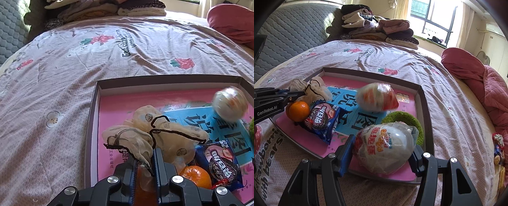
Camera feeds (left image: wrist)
estimated depth of pixel (54, 174) = 0.138 meters
lens-to-blurred wrapped toy egg at (229, 105) distance = 0.154 meters
farther from viewpoint the pink printed floor at (107, 113) vs the blue cookie packet at (220, 164) = the pink printed floor
distance from camera to the bed sheet at (57, 86) = 0.267 meters
the cream drawstring pouch at (172, 139) depth from viewpoint = 0.115 meters
